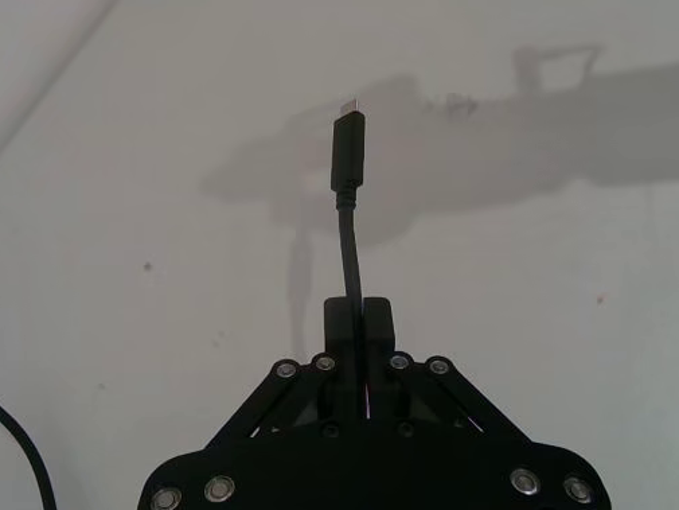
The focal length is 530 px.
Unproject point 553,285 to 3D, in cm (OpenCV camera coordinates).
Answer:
(9.1, 1.3, 22.4)

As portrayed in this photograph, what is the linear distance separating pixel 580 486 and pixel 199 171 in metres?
0.276

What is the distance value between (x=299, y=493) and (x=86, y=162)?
331 mm

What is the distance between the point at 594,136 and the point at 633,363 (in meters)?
0.107

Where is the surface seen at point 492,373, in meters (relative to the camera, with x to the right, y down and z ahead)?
(0.063, 0.049, 0.218)

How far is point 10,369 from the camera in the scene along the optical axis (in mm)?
319

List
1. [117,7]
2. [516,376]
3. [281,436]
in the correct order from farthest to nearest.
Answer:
1. [117,7]
2. [516,376]
3. [281,436]

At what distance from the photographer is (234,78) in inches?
13.74

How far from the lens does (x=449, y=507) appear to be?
9.6 centimetres

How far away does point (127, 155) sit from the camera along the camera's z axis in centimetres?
35.3

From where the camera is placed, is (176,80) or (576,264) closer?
(576,264)

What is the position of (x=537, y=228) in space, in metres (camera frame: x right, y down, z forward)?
(0.089, -0.012, 0.237)

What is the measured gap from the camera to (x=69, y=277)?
326 mm

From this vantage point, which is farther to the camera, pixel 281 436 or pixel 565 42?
pixel 565 42

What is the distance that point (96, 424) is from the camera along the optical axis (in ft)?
0.935

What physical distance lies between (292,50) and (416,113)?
108 millimetres

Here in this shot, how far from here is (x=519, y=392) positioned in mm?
212

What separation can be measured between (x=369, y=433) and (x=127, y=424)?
0.209 meters

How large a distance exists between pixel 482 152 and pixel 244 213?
133 mm

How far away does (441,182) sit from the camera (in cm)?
26.4

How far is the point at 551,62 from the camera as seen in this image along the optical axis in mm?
271

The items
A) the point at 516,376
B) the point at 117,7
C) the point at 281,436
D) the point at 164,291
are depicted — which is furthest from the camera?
the point at 117,7

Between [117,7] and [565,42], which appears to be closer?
[565,42]
